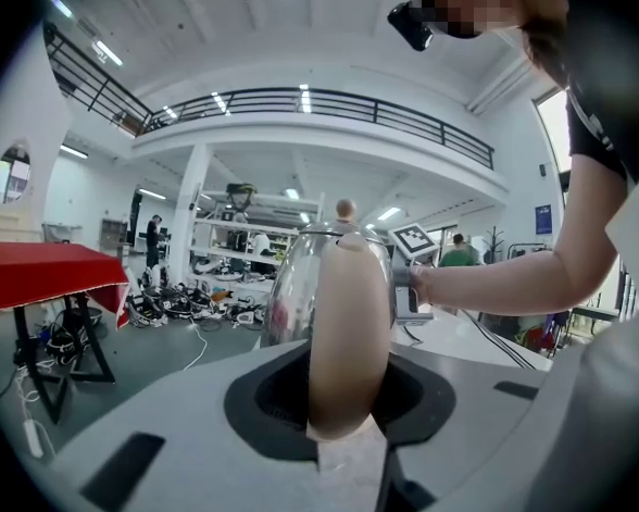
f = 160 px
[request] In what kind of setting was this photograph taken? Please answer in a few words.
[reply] A large indoor workshop or laboratory.
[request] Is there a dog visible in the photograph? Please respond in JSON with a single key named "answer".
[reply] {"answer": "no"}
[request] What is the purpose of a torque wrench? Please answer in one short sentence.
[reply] A torque wrench is used to tighten a fastener to a specified torque.
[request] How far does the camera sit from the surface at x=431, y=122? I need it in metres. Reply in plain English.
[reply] 2.09m, roughly.
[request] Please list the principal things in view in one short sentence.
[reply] The view includes a transparent vessel with a beige handle, a person's arm, a table with a red cover, white shelving, cables on the floor and a railed balcony.
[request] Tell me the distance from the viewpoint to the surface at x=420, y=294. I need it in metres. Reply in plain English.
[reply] The depth is 0.21m.
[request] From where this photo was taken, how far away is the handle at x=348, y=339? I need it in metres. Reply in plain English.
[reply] 0.08m, roughly.
